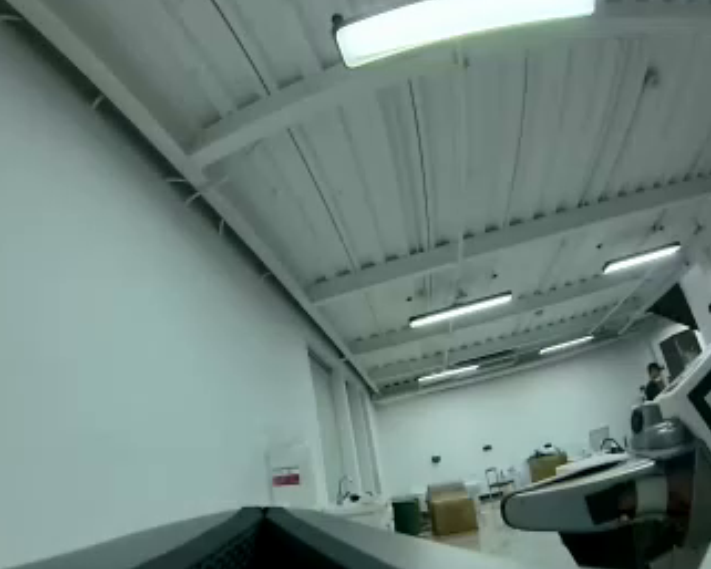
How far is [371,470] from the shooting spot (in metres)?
3.982

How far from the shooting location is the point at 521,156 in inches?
92.63

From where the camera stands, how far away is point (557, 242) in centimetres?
338.1

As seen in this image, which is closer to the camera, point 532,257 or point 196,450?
point 196,450

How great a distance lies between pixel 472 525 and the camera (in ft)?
11.967

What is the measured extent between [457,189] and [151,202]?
6.619 feet

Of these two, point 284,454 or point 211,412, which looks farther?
point 284,454

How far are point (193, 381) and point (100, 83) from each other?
137.1 cm

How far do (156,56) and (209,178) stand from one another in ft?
2.187

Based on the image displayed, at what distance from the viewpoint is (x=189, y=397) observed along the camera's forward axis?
1.224 m

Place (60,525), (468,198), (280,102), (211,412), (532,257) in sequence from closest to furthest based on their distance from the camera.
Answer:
(60,525) < (211,412) < (280,102) < (468,198) < (532,257)

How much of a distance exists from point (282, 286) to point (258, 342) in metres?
0.982

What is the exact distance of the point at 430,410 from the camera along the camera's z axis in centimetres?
480.8

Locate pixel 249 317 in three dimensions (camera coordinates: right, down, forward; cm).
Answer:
(-69.2, 20.8, 212.4)

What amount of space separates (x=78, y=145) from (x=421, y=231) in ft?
7.910

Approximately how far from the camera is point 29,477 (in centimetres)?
45.9

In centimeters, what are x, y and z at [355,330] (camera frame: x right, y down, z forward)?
(1.0, 55.7, 409.9)

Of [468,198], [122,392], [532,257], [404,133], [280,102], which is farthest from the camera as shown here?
[532,257]

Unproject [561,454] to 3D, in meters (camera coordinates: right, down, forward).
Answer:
(3.135, 2.274, 4.376)

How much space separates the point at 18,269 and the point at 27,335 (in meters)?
0.203

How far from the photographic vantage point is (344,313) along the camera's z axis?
363.2 centimetres

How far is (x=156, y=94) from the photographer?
1.352m

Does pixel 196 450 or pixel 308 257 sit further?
pixel 308 257
